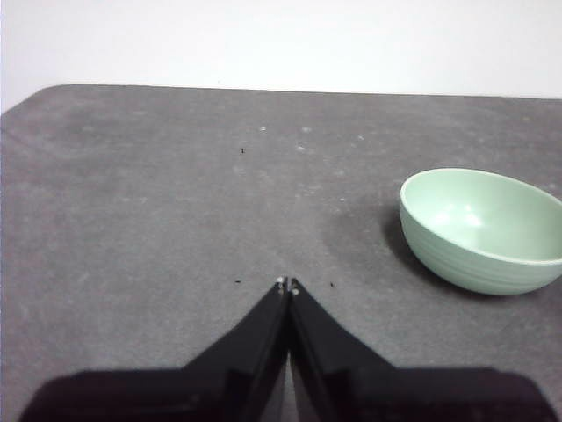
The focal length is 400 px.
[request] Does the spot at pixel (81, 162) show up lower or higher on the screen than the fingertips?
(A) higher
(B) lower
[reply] A
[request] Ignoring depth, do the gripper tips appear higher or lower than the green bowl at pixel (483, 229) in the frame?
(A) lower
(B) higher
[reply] A
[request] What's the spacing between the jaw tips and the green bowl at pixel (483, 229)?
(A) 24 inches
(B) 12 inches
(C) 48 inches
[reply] B
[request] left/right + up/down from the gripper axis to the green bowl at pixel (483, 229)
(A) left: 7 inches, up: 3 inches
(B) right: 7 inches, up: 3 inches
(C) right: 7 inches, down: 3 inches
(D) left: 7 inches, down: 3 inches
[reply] C
